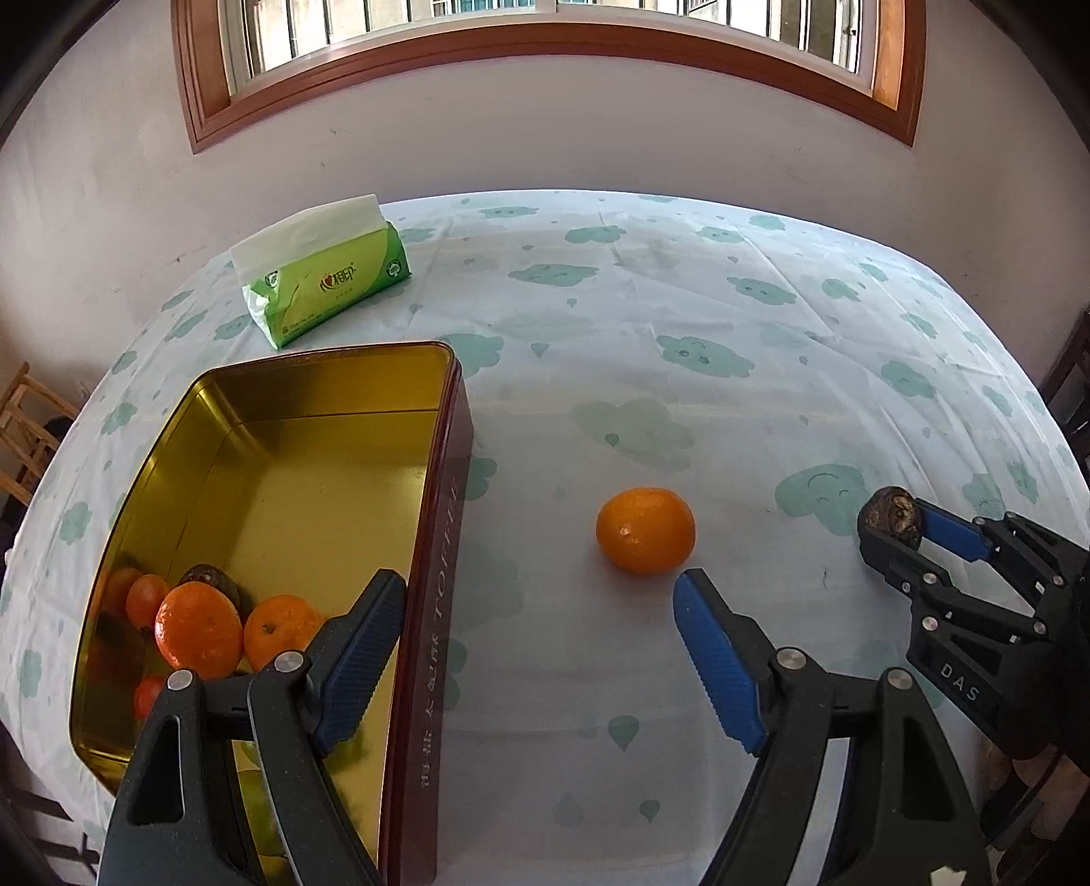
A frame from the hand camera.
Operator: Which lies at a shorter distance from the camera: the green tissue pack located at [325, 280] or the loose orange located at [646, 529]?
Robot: the loose orange
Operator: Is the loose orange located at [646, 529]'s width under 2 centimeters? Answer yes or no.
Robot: no
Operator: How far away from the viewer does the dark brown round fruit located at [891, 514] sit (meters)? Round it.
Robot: approx. 0.15 meters
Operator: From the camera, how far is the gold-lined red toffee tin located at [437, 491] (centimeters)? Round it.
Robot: approx. 14 centimeters
